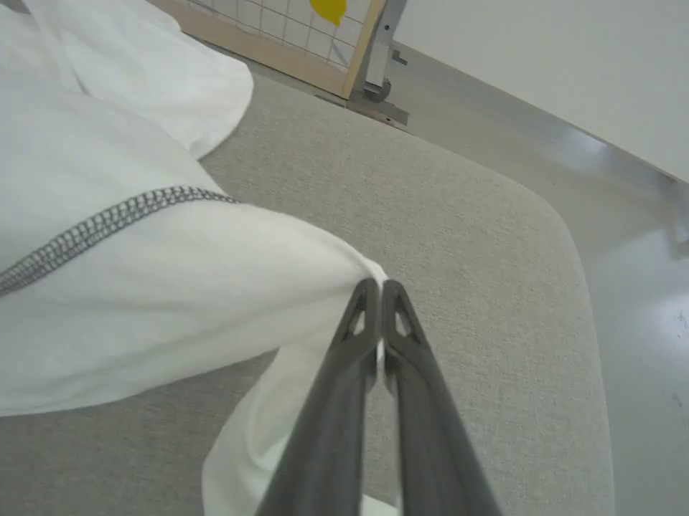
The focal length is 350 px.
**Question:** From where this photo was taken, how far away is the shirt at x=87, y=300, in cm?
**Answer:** approximately 12.2 centimetres

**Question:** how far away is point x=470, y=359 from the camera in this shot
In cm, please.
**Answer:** approximately 25.2 centimetres

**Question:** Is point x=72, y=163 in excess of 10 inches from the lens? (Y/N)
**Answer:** N

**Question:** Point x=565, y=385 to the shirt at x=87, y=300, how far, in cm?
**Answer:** approximately 32.6 centimetres

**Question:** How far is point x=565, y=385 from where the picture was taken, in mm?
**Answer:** approximately 281 millimetres

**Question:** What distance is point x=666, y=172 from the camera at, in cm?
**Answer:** approximately 100.9 centimetres

